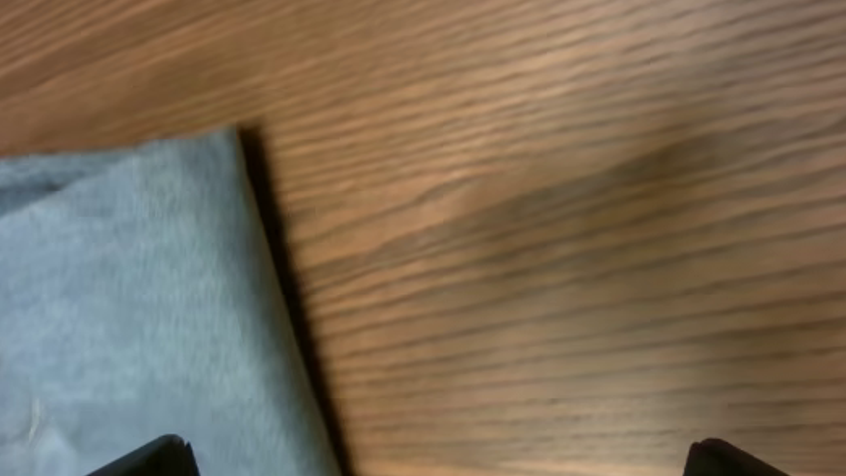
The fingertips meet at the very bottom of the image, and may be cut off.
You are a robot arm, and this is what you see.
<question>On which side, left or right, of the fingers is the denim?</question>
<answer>left</answer>
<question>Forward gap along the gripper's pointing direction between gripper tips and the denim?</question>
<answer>approx. 13.7 centimeters</answer>
